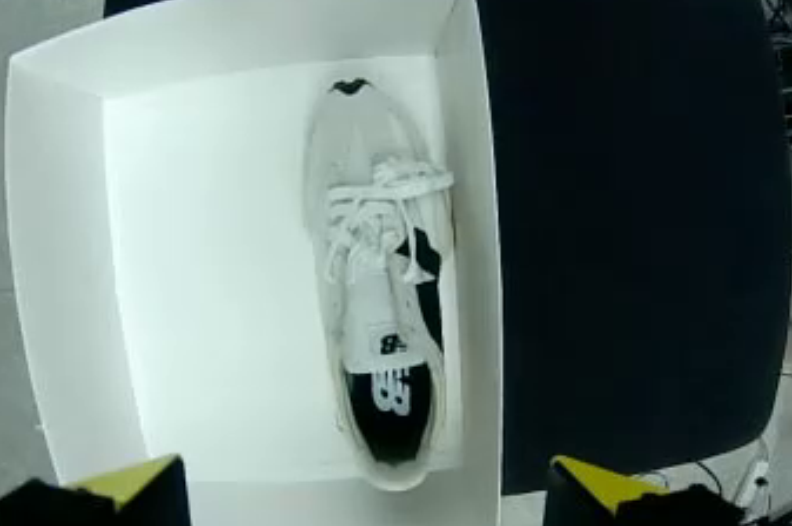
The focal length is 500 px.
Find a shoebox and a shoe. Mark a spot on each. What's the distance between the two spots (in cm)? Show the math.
Shoebox: pixel (158, 116), depth ≈ 38.6 cm
Shoe: pixel (374, 186), depth ≈ 32.0 cm
Difference in the image plane ≈ 20.3 cm
Depth difference = 38.6 - 32.0 = 6.6 cm
Straight-line distance = sqrt(difference in the image plane^2 + depth difference^2) = sqrt(20.3^2 + 6.6^2) = 21.3 cm
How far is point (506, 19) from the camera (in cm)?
37.2
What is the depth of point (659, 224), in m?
0.392
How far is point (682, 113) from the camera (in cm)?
37.7
